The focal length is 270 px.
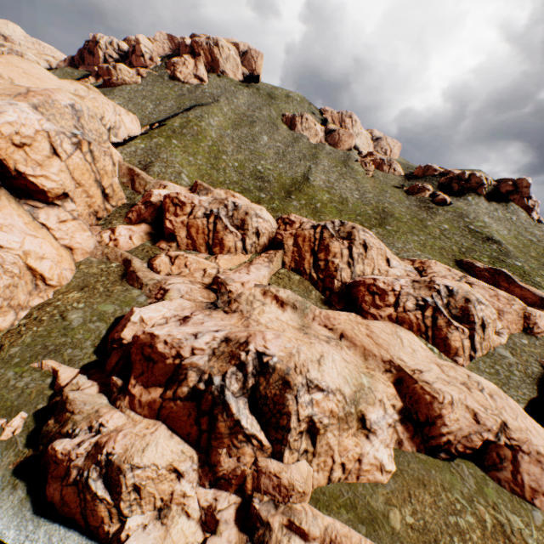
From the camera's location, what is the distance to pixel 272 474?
54.4 ft

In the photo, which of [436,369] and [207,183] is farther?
[207,183]

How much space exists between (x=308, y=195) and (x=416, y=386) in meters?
45.9

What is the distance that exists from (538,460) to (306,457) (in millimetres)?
18043

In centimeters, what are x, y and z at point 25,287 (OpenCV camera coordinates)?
(-2464, 157, 2723)

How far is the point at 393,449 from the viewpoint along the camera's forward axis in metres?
21.0

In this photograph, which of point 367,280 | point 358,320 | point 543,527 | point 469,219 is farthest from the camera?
point 469,219

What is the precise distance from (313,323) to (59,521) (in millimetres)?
24132

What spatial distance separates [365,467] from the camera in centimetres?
1939

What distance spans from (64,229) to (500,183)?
96055mm

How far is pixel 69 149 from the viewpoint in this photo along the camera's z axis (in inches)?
1328

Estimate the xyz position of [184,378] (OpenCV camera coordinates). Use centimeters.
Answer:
(-604, 739, 1884)

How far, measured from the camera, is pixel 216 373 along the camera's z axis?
1870 cm

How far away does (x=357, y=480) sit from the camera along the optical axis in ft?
62.6

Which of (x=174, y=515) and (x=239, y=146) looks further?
(x=239, y=146)

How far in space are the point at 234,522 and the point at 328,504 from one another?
20.8 feet

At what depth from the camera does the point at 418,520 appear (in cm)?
1778

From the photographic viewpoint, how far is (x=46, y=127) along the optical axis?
105 feet

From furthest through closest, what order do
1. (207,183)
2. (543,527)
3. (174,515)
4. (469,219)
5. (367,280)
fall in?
(469,219)
(207,183)
(367,280)
(543,527)
(174,515)

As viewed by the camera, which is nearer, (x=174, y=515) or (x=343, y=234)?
(x=174, y=515)

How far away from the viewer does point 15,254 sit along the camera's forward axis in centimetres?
2689

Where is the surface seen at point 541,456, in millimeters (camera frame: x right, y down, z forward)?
(20338, 13976, 20562)

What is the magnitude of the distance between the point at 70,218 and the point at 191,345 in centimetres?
2677
